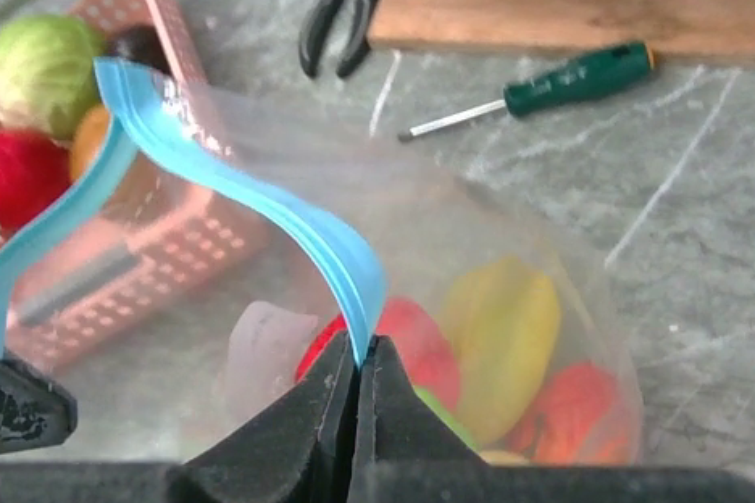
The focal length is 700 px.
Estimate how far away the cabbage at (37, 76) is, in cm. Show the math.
True size ~ 8.3 cm
Edges: (30, 128), (46, 15)
Size in the image = sqrt((46 - 30)**2 + (128 - 15)**2) = 114 px
Distance = focal length * true size / size in the image = 700 * 8.3 / 114 = 51.0 cm
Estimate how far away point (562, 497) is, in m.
0.03
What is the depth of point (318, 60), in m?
0.52
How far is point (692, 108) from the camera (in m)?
0.40
